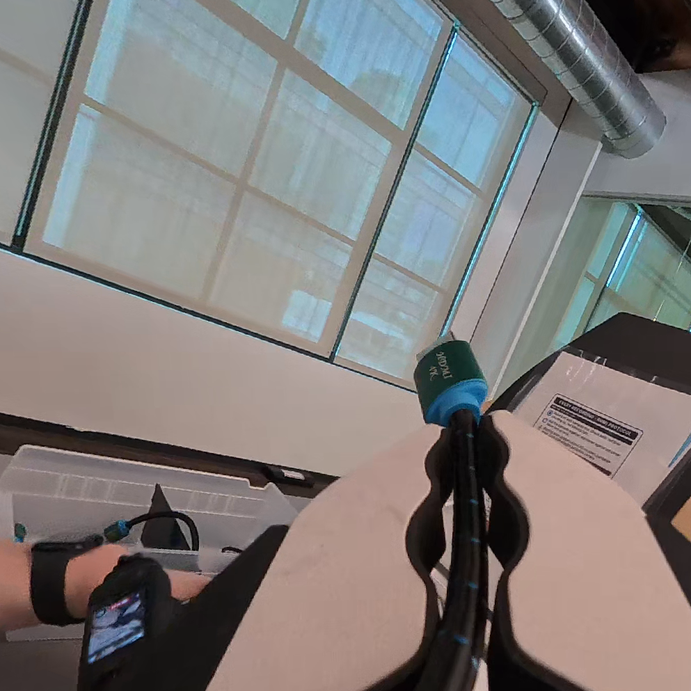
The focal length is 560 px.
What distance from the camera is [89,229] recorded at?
3.010 m

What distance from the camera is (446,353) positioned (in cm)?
16.2

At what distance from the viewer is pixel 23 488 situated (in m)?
0.671

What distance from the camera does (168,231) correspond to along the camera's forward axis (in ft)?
10.324

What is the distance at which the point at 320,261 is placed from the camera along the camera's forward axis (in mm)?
3504

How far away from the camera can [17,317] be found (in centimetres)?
290.3

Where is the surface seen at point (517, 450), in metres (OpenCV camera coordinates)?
(0.035, 0.021, 0.107)

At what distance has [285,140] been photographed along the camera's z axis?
10.836 feet

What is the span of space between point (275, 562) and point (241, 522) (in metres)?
0.740

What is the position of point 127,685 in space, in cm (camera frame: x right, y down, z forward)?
(-2.7, 4.3, 7.0)

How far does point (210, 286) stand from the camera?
10.745 ft

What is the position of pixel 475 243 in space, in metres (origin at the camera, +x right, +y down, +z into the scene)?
(0.922, -0.658, 3.933)

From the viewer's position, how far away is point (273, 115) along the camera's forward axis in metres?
3.252
